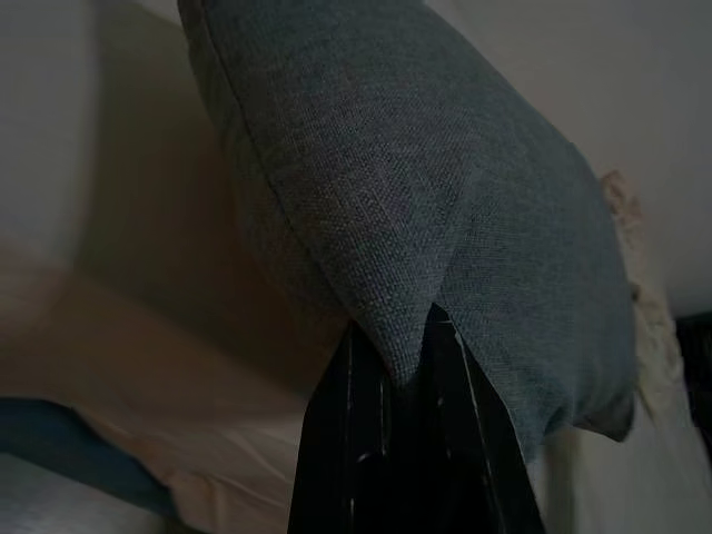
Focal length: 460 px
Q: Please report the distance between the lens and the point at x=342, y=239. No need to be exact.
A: Approximately 10 centimeters.
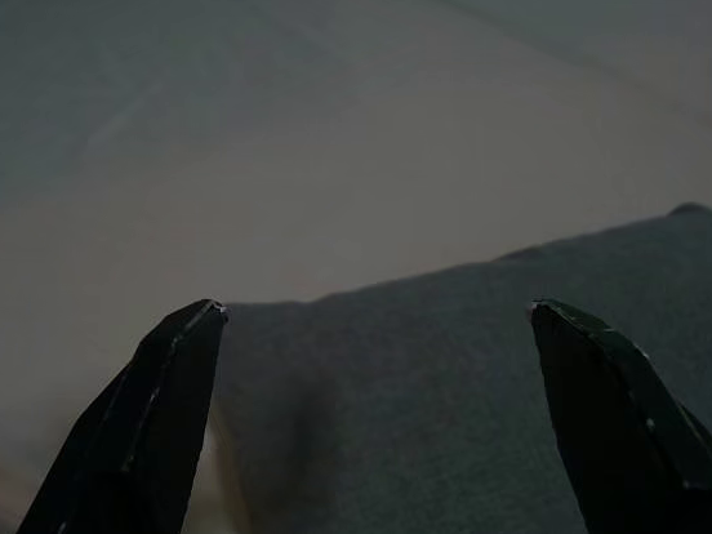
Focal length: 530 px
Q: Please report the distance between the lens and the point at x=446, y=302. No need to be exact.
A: Approximately 27 centimeters.
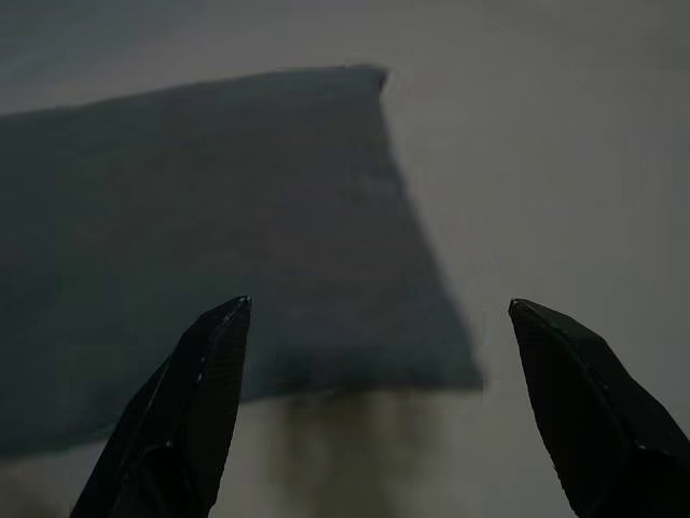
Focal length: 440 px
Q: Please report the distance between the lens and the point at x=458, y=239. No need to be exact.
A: Approximately 29 centimeters.
